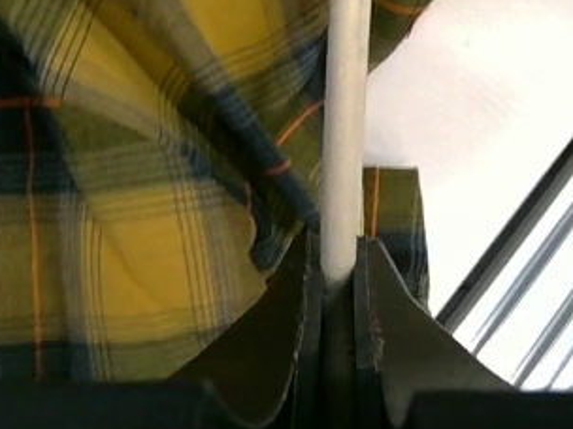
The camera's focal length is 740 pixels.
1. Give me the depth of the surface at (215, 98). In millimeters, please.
278 mm
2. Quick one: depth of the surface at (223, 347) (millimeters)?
91 mm
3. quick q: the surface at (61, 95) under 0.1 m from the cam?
no
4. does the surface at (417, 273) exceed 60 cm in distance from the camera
no
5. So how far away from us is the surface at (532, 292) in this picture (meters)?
0.405 m
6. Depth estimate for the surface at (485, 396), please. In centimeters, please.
3.4 cm
